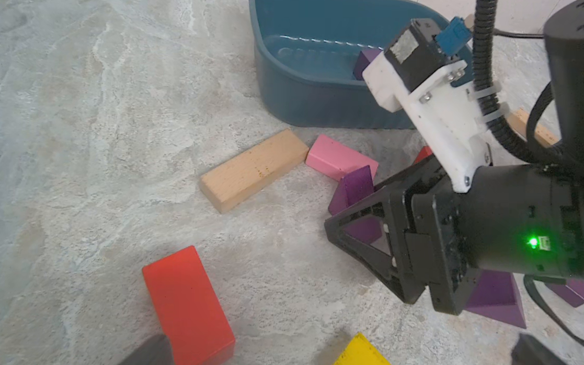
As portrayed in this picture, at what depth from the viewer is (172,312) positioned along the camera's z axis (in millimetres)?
217

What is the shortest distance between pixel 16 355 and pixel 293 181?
0.18 meters

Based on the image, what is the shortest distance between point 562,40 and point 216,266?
0.756 ft

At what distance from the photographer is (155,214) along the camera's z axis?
271 millimetres

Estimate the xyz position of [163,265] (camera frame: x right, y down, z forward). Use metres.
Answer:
(-0.073, 0.044, 0.231)

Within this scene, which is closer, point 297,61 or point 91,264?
point 91,264

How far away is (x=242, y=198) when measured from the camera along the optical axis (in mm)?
283

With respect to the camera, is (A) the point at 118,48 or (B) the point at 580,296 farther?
(A) the point at 118,48

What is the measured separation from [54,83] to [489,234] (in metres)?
0.35

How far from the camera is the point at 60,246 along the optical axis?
0.25 meters

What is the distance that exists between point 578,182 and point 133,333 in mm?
245

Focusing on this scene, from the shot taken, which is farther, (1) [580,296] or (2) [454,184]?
(1) [580,296]

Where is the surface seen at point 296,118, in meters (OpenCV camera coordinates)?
(0.006, -0.058, 0.332)

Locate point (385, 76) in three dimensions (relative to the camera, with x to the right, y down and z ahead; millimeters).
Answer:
(52, -55, 185)

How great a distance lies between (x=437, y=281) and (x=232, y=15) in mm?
373

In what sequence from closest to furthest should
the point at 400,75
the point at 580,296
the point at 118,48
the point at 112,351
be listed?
the point at 400,75
the point at 112,351
the point at 580,296
the point at 118,48

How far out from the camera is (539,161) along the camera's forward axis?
0.516 ft

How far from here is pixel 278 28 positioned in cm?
41.3

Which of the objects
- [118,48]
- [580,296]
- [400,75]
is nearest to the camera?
[400,75]

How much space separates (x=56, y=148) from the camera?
289mm

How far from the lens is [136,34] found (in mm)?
376

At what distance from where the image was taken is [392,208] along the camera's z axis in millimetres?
198

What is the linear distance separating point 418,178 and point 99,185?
22.2 cm
